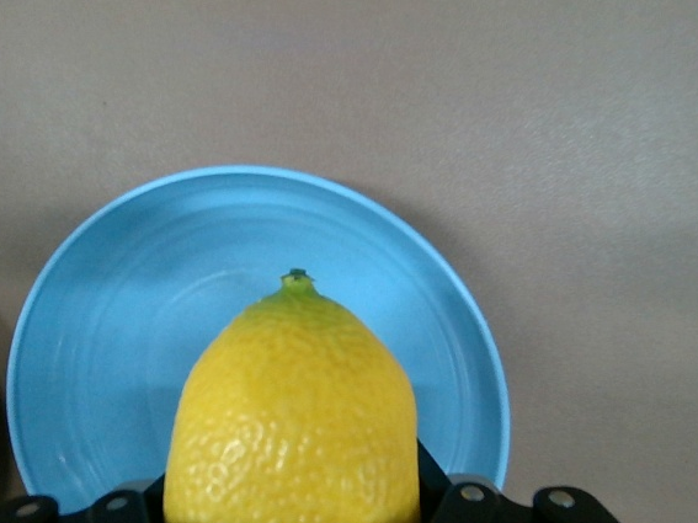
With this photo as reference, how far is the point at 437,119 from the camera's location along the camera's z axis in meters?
0.188

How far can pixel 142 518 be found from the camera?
100 millimetres

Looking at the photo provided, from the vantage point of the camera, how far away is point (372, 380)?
105mm

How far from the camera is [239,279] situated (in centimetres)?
19.5

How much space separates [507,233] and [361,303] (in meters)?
0.065

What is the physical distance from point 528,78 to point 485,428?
0.134m

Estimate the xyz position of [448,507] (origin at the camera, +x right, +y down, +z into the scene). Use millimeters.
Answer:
(22, 54, 104)

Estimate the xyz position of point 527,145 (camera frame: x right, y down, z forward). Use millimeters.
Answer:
(69, -45, 185)

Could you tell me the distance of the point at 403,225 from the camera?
0.544 feet

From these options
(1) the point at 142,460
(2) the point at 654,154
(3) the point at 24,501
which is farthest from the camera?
(1) the point at 142,460

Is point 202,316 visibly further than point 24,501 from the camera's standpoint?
Yes

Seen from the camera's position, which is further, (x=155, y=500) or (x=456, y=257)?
(x=456, y=257)

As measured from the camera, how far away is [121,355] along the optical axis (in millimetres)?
198

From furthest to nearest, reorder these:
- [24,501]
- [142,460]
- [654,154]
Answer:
[142,460], [654,154], [24,501]

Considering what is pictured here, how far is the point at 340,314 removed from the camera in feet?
0.392

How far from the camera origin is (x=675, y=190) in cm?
18.2

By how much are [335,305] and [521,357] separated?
0.106m

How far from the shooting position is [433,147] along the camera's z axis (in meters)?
0.189

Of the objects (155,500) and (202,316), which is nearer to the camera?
(155,500)

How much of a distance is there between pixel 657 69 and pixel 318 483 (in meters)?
0.188

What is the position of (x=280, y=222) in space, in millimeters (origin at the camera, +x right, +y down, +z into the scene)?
(-27, -15, 184)

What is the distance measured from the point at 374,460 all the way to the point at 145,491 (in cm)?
6.1

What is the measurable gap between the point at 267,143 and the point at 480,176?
0.087m
